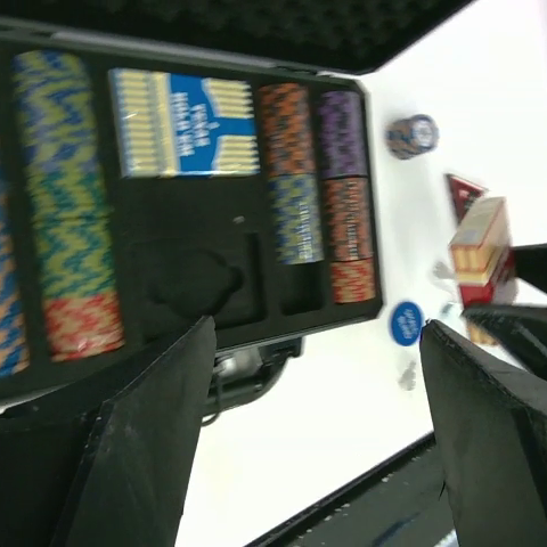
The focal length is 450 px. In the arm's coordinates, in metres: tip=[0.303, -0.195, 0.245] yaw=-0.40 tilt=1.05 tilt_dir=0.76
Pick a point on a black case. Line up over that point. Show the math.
Black case: pixel (223, 39)
Where the gripper would land: (162, 312)
Error right in the picture ≈ 0.030 m
Error up in the picture ≈ 0.188 m
Picture right, in the arm's axes = (cos(yaw), sin(yaw)) = (cos(-0.40), sin(-0.40)) = (0.921, -0.389)
Picture up, in the arm's axes = (-sin(yaw), cos(yaw)) = (0.389, 0.921)
Move = error right × picture right + error up × picture up = 0.030 × (0.921, -0.389) + 0.188 × (0.389, 0.921) = (0.101, 0.161) m
Target = tip + move = (0.303, -0.195) + (0.101, 0.161) = (0.404, -0.034) m
Length of the move = √(0.101² + 0.161²) = 0.190 m
Lined up to begin with (within 0.02 m)? 0.190 ≥ 0.02, so no
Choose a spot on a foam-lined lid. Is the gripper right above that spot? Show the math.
Foam-lined lid: pixel (350, 37)
Where the gripper would land: (162, 312)
Error right in the picture ≈ 0.126 m
Error up in the picture ≈ 0.212 m
Picture right, in the arm's axes = (cos(yaw), sin(yaw)) = (cos(-0.40), sin(-0.40)) = (0.921, -0.389)
Picture up, in the arm's axes = (-sin(yaw), cos(yaw)) = (0.389, 0.921)
Move = error right × picture right + error up × picture up = 0.126 × (0.921, -0.389) + 0.212 × (0.389, 0.921) = (0.199, 0.146) m
Target = tip + move = (0.303, -0.195) + (0.199, 0.146) = (0.502, -0.049) m
Length of the move = √(0.199² + 0.146²) = 0.247 m
Lined up (within 0.02 m)? 0.247 ≥ 0.02, so no
